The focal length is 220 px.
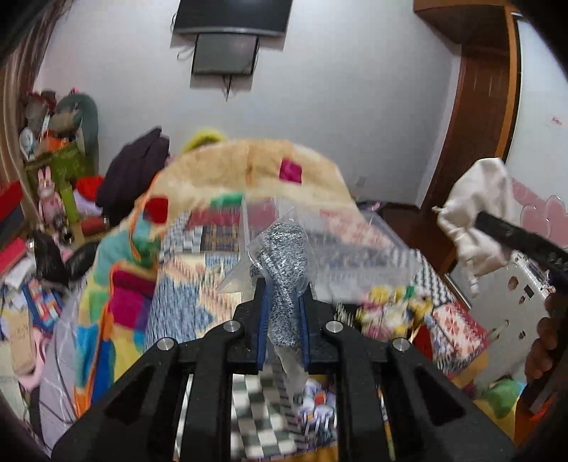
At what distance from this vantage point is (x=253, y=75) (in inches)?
45.78

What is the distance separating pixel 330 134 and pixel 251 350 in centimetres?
167.7

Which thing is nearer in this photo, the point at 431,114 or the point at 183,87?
the point at 183,87

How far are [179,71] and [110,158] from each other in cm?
81.9

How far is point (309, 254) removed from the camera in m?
0.119

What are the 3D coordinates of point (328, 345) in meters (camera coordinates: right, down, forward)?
(0.016, 0.041, 0.069)

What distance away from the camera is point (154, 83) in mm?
1012

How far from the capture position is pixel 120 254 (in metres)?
0.426

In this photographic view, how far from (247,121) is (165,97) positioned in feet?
2.016

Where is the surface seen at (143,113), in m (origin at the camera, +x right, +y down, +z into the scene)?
(-0.965, -0.791, 1.110)

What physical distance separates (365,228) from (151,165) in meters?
0.751

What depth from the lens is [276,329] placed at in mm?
102

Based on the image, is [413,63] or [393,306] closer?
[393,306]

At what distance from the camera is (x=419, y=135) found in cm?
163.9

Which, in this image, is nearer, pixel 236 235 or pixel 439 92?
pixel 236 235

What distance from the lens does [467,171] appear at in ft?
4.613

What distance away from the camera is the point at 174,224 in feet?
1.445

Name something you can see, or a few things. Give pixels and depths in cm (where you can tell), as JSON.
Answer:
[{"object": "blanket", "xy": [248, 167], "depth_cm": 69.6}, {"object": "clear box", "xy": [373, 248]}]
